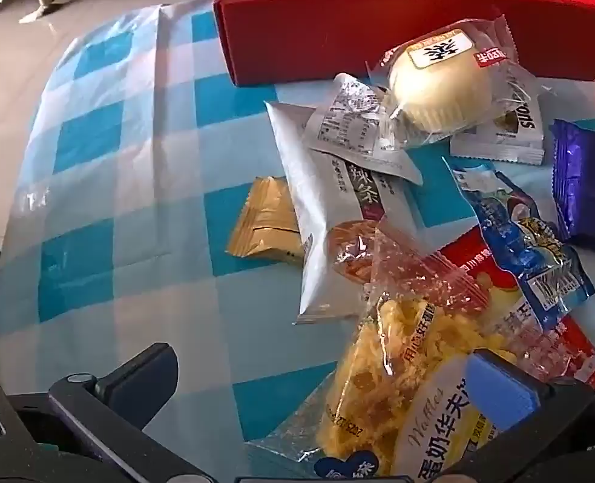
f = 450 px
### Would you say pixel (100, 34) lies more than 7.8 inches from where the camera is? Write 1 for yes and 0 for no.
1

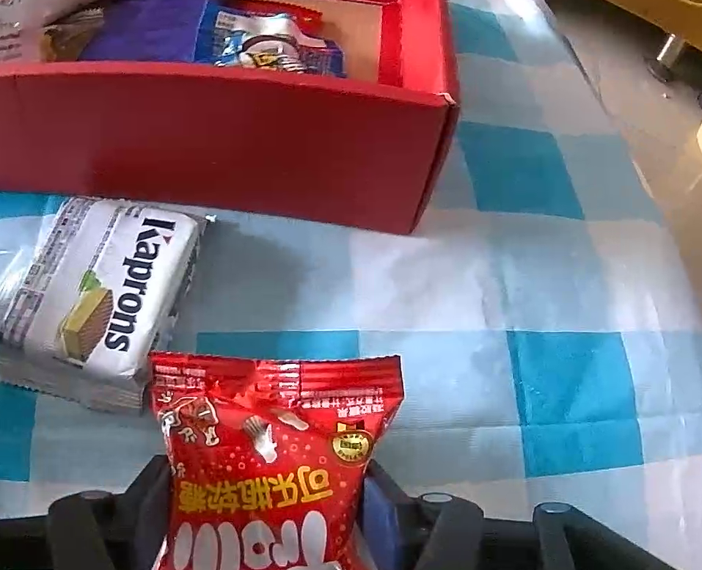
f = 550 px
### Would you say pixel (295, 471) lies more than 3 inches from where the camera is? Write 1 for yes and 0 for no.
1

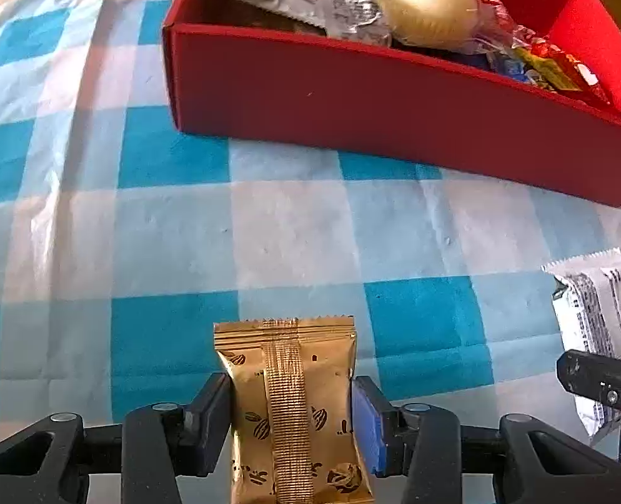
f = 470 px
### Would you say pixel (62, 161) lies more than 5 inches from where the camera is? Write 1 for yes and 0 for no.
1

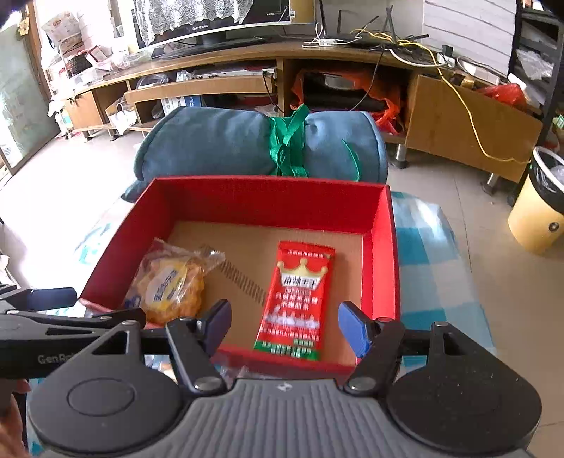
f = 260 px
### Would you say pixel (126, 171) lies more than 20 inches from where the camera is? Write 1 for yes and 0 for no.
1

